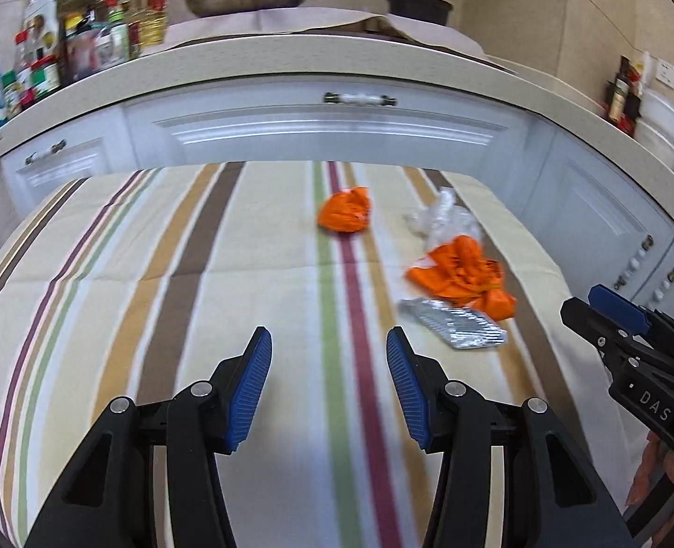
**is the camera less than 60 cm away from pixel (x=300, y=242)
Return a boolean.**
true

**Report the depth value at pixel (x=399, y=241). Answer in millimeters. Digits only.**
267

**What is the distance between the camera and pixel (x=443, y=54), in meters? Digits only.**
0.335

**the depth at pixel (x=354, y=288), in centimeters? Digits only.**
22.2

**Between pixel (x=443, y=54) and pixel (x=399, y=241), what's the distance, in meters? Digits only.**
0.342

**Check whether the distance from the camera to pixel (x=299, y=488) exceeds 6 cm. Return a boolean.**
true

